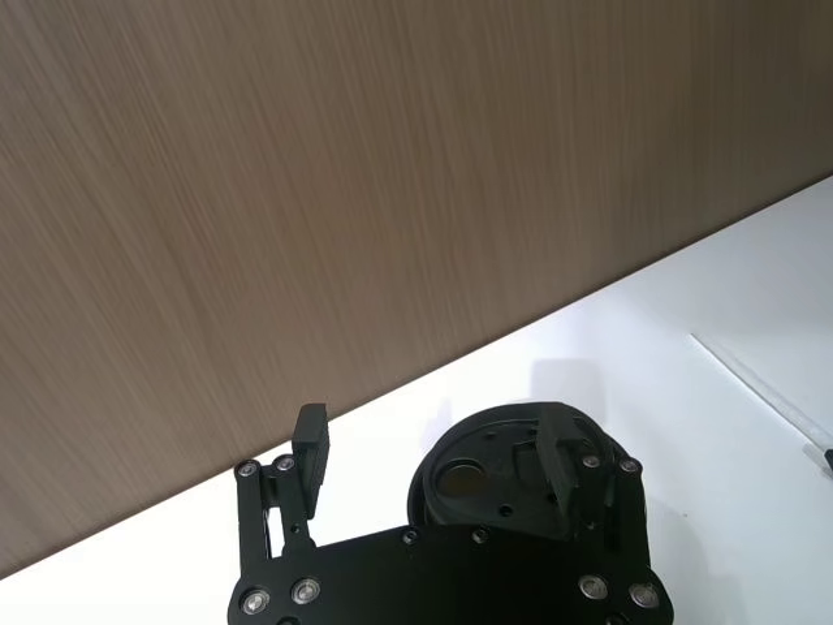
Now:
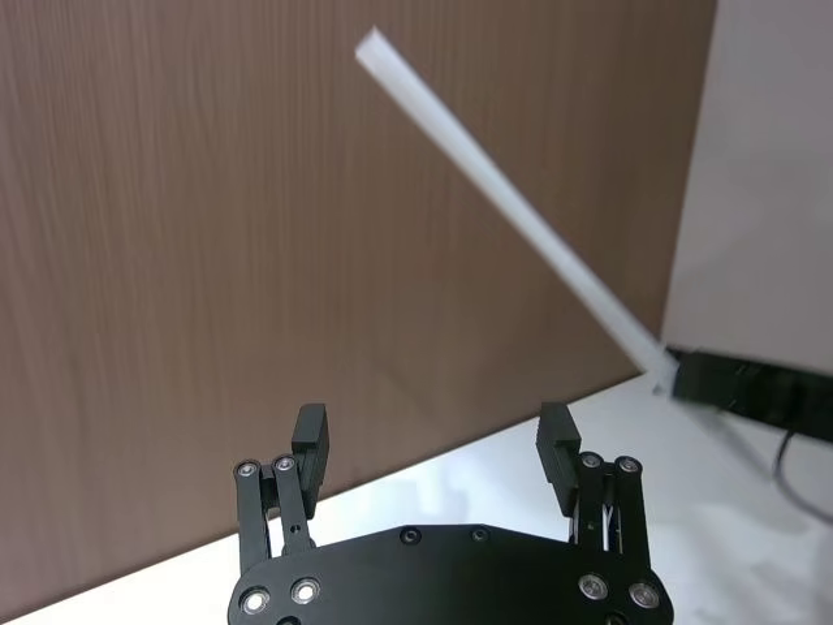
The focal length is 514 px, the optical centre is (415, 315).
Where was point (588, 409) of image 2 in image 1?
[764, 224]
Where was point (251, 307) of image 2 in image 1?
[330, 160]
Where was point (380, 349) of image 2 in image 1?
[487, 187]
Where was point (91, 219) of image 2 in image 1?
[137, 89]
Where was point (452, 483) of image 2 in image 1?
[596, 326]
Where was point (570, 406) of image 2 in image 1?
[738, 225]
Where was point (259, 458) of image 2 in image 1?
[379, 324]
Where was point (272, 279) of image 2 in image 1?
[345, 122]
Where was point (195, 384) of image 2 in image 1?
[294, 254]
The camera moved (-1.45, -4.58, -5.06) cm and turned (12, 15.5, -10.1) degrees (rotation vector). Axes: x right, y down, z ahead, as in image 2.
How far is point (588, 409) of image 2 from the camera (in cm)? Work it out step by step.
Same point in image 1: (764, 224)
Lens distortion: small
Corrected for the turn = (764, 224) rotated by (-12, -15.5, 10.1) degrees = (588, 380)
Parallax in y = 380 - 409 = -29 px
Pixels from centre = 380 - 315 = 65 px
Depth = (focal length * move down - pixels from centre * move ahead) / parallax = (514 * (-4.58) - 65 * (-5.06)) / (-29) = (-2354.12 - (-328.9)) / (-29) = -2025.22 / (-29) = 69.8 cm
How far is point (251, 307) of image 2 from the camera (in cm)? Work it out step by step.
Same point in image 1: (330, 160)
Lens distortion: small
Corrected for the turn = (330, 160) rotated by (-12, -15.5, 10.1) degrees = (205, 239)
Parallax in y = 239 - 307 = -68 px
Pixels from centre = 239 - 315 = -76 px
Depth = (focal length * move down - pixels from centre * move ahead) / parallax = (514 * (-4.58) - (-76) * (-5.06)) / (-68) = (-2354.12 - 384.56) / (-68) = -2738.68 / (-68) = 40.3 cm
